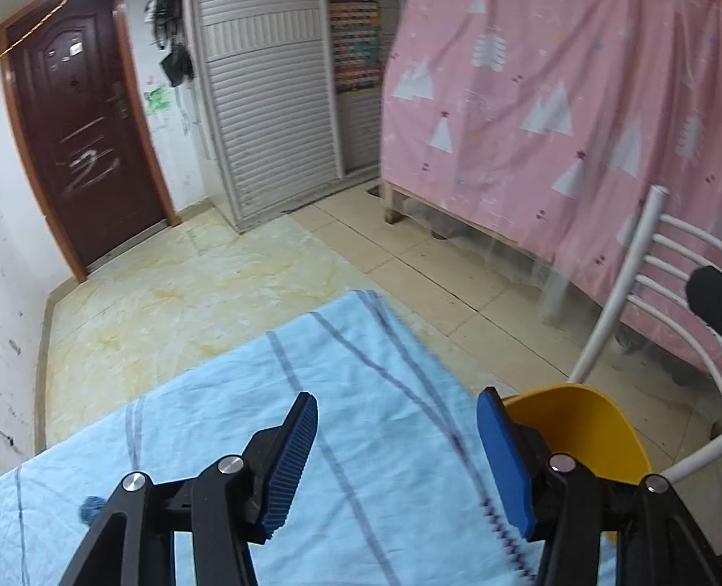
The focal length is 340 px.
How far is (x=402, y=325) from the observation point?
308 millimetres

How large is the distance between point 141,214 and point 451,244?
81.45 inches

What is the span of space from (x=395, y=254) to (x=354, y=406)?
56.69 inches

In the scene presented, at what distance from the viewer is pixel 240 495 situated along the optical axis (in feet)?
0.223

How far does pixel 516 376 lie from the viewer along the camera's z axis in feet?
3.541

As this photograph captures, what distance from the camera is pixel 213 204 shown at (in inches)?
89.71

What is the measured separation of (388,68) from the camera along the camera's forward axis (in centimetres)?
135.0

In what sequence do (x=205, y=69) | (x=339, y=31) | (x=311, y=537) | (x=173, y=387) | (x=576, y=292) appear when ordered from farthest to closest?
(x=339, y=31) > (x=205, y=69) > (x=576, y=292) > (x=173, y=387) > (x=311, y=537)

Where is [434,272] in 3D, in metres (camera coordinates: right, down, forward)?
(0.332, -0.094, 1.524)

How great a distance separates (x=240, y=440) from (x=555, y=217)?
117.5cm

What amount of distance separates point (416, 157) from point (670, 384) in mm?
1461

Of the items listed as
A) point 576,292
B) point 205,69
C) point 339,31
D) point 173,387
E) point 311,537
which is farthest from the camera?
point 339,31

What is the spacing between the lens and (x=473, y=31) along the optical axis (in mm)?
989

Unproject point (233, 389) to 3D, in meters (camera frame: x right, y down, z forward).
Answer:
(-0.109, 0.080, 0.267)

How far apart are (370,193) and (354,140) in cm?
38.8

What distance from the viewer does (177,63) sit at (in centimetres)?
120.1

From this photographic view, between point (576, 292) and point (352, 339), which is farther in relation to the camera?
point (576, 292)

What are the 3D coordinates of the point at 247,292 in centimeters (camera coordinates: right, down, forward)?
(-53.5, -0.6, 154.8)

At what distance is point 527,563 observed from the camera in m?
0.144

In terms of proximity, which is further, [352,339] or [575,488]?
[352,339]

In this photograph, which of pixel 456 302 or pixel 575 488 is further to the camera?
pixel 456 302

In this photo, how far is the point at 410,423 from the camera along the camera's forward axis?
0.768 feet

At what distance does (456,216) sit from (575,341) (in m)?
0.728
